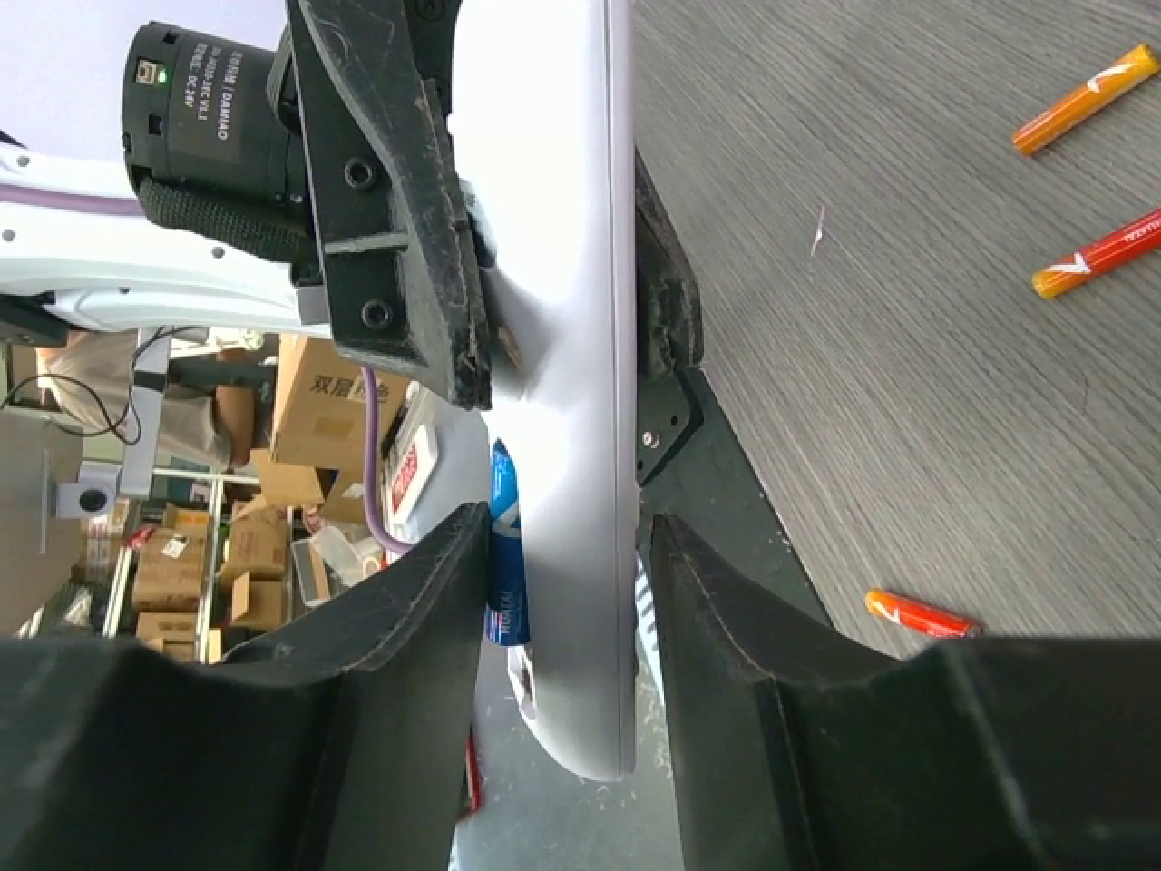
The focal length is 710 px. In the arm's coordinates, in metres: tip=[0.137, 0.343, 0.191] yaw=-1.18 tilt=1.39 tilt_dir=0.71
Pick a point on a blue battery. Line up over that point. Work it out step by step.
Blue battery: pixel (505, 616)
Where the gripper would land: (1036, 579)
Gap right in the image ≈ 0.000 m
Gap up in the image ≈ -0.021 m
Image right, in the arm's axes = (cos(yaw), sin(yaw)) = (cos(-1.18), sin(-1.18)) = (0.381, -0.925)
Image up, in the arm's axes = (-sin(yaw), cos(yaw)) = (0.925, 0.381)
Move = gap right · image right + gap up · image up = 0.000 · (0.381, -0.925) + (-0.021) · (0.925, 0.381) = (-0.019, -0.008) m
Target = tip + move = (0.137, 0.343) + (-0.019, -0.008) = (0.118, 0.335) m
Length of the move = √((-0.019)² + (-0.008)²) = 0.021 m
Lined up before the move (within 0.02 m)? 0.021 ≥ 0.02, so no
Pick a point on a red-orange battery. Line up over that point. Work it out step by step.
Red-orange battery: pixel (884, 606)
Where the gripper would land: (1036, 579)
Gap right in the image ≈ -0.054 m
Gap up in the image ≈ -0.005 m
Image right, in the arm's axes = (cos(yaw), sin(yaw)) = (cos(-1.18), sin(-1.18)) = (0.381, -0.925)
Image up, in the arm's axes = (-sin(yaw), cos(yaw)) = (0.925, 0.381)
Move = gap right · image right + gap up · image up = -0.054 · (0.381, -0.925) + (-0.005) · (0.925, 0.381) = (-0.025, 0.048) m
Target = tip + move = (0.137, 0.343) + (-0.025, 0.048) = (0.112, 0.391) m
Length of the move = √((-0.025)² + 0.048²) = 0.054 m
Lined up before the move (within 0.02 m)? 0.054 ≥ 0.02, so no
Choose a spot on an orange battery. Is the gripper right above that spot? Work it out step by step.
Orange battery: pixel (1058, 118)
Where the gripper would land: (1036, 579)
Gap right in the image ≈ 0.044 m
Gap up in the image ≈ 0.148 m
Image right, in the arm's axes = (cos(yaw), sin(yaw)) = (cos(-1.18), sin(-1.18)) = (0.381, -0.925)
Image up, in the arm's axes = (-sin(yaw), cos(yaw)) = (0.925, 0.381)
Move = gap right · image right + gap up · image up = 0.044 · (0.381, -0.925) + 0.148 · (0.925, 0.381) = (0.154, 0.016) m
Target = tip + move = (0.137, 0.343) + (0.154, 0.016) = (0.291, 0.359) m
Length of the move = √(0.154² + 0.016²) = 0.155 m
Lined up (within 0.02 m)? 0.155 ≥ 0.02, so no
